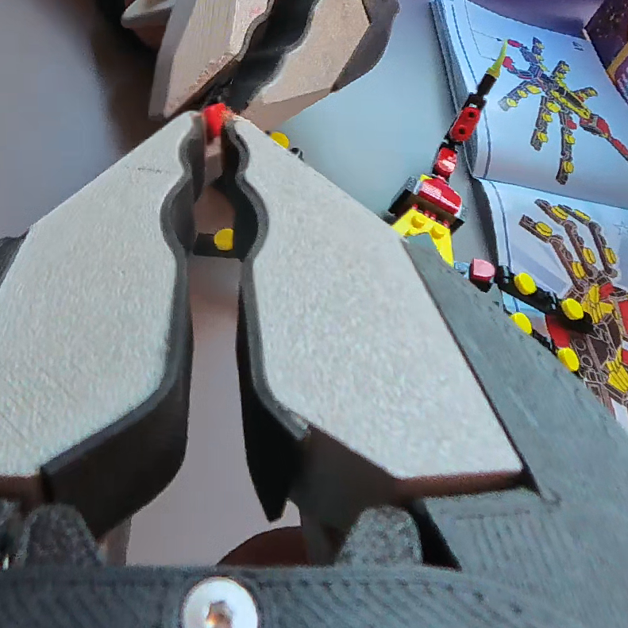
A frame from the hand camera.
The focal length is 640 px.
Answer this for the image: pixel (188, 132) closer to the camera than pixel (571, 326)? yes
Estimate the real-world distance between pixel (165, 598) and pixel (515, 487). 3.7 centimetres
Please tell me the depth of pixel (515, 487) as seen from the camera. 7.3 centimetres
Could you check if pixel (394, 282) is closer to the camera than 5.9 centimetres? no
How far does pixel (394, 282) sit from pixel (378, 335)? 1.1 centimetres
